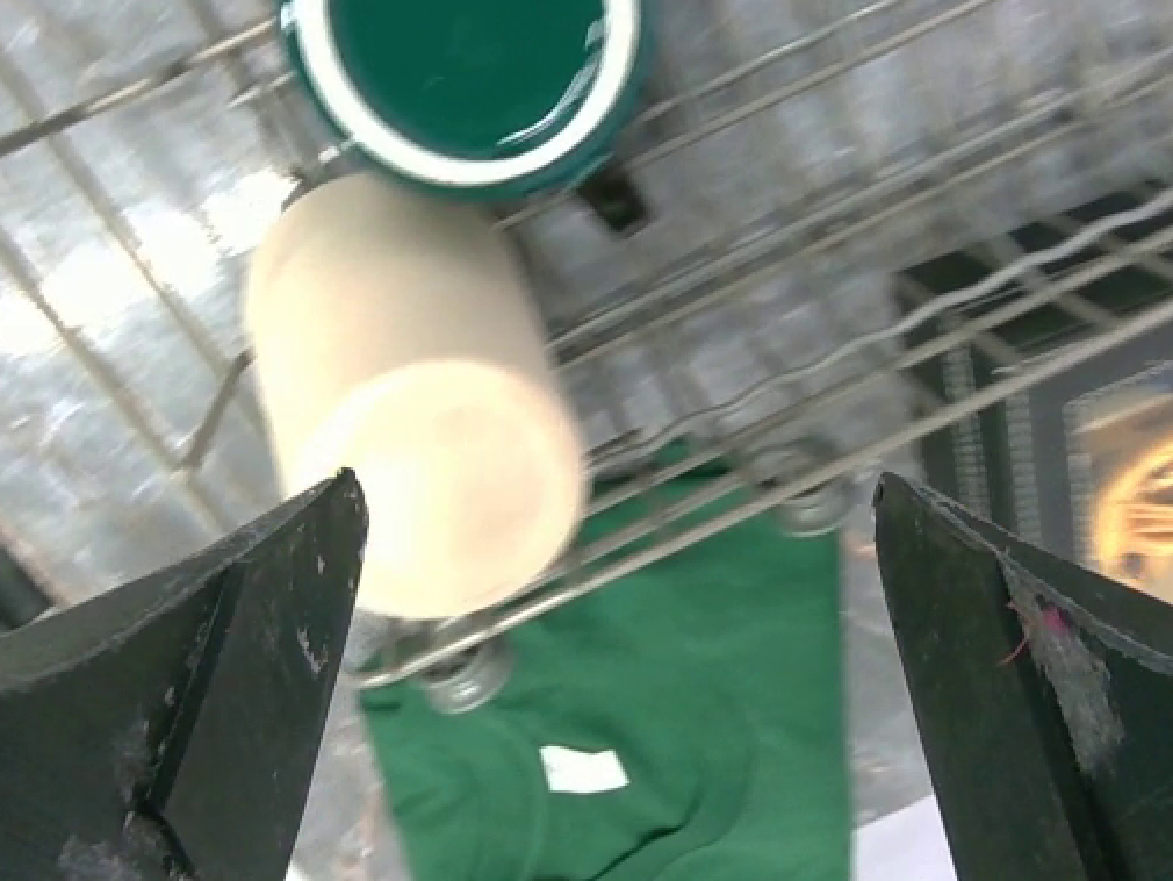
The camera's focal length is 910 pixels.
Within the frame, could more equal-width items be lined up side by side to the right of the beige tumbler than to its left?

yes

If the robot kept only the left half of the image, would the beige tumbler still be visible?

yes

